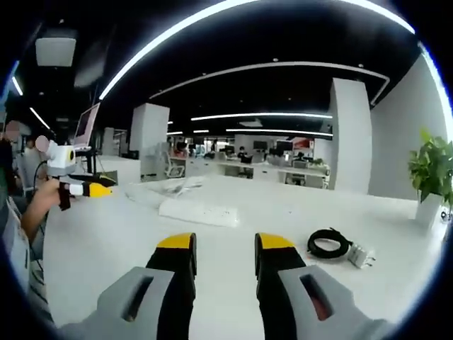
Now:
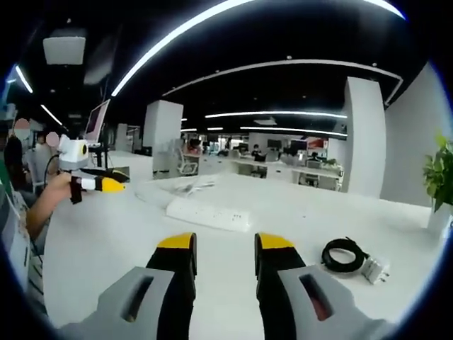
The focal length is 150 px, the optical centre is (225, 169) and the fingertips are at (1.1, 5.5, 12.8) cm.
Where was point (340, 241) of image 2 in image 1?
[324, 232]
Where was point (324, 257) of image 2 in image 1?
[310, 246]
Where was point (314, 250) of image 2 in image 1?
[300, 241]
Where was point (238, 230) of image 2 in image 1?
[227, 225]
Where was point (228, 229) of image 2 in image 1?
[218, 224]
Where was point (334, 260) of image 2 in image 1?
[319, 248]
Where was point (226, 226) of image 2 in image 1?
[216, 222]
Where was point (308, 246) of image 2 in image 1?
[294, 238]
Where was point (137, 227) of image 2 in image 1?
[132, 226]
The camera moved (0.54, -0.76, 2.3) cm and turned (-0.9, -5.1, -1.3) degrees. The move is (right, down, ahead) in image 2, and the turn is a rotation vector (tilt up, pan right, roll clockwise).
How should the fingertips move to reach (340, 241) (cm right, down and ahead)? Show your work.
Same point in image 1: (324, 232)
Lens distortion: too large to triangulate
Estimated depth ≈ 20.9 cm
Right of the camera ≈ 23.3 cm
Down from the camera ≈ 14.8 cm
Offset = (right, down, depth) - fingertips = (23.3, 14.8, 20.9) - (1.1, 5.5, 12.8) = (22.2, 9.3, 8.1) cm
Would closing now pinch that exact spot? no
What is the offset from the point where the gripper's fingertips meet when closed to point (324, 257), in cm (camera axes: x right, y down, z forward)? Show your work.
Same point in image 1: (310, 246)
Lens distortion: too large to triangulate
Estimated depth ≈ 18.8 cm
Right of the camera ≈ 17.8 cm
Down from the camera ≈ 15.8 cm
Offset = (right, down, depth) - fingertips = (17.8, 15.8, 18.8) - (1.1, 5.5, 12.8) = (16.7, 10.3, 6.0) cm
Would closing now pinch that exact spot? no
